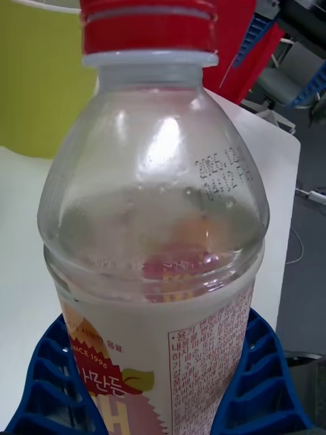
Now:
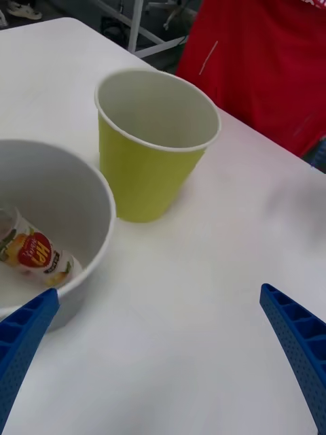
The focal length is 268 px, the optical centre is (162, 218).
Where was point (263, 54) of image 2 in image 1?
out of view
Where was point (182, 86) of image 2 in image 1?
out of view
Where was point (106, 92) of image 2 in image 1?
out of view
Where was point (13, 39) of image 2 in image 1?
out of view
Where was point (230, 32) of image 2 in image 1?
out of view
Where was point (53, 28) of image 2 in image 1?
out of view
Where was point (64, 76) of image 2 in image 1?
out of view
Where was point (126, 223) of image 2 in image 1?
[25, 159]
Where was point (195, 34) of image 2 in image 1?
out of view
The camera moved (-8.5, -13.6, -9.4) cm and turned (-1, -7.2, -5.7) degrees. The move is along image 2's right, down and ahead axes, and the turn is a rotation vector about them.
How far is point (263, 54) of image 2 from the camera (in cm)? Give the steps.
In image 1: out of view, so can't triangulate
Depth by eye ≈ 76.5 cm
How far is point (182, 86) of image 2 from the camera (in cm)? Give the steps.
In image 1: out of view, so can't triangulate
Depth by eye ≈ 48.1 cm
